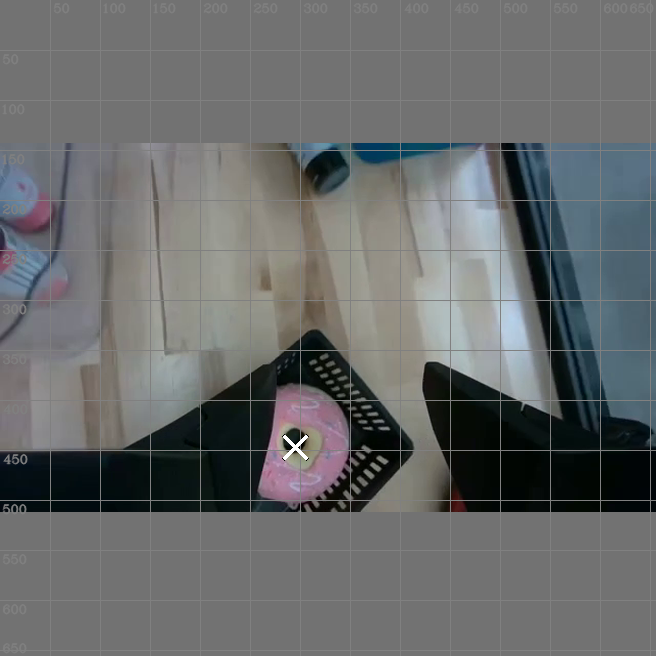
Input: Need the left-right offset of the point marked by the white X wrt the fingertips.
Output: left 3cm
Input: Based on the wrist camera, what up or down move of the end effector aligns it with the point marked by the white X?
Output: down 12cm
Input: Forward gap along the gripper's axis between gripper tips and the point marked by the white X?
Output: 10cm
